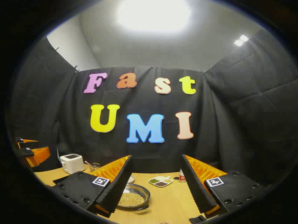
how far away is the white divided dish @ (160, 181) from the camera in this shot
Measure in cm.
~58.2 cm
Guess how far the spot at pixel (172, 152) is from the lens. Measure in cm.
~85.1 cm
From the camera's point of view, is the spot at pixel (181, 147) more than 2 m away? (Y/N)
N
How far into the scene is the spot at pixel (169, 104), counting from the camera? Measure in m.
~1.005 m
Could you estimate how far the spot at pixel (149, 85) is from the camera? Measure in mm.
~1089 mm
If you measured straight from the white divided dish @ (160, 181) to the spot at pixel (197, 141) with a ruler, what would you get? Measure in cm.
~55.7 cm
